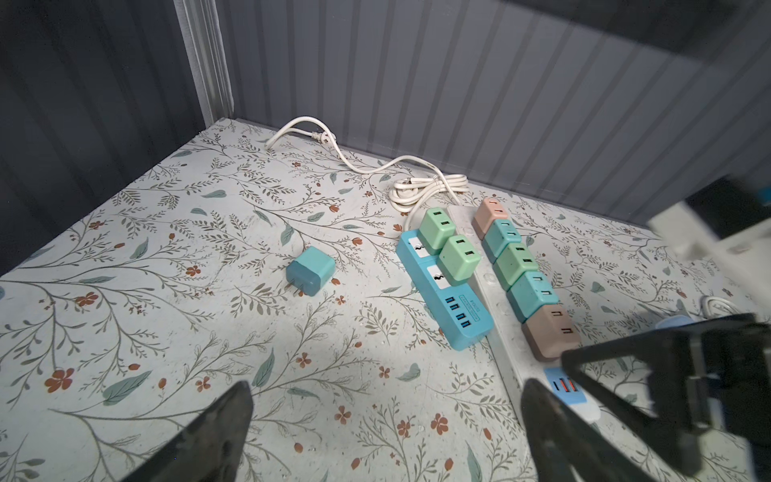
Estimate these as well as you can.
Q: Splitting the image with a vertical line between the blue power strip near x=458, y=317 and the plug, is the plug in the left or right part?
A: Left.
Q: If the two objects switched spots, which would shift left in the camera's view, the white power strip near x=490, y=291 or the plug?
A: The white power strip.
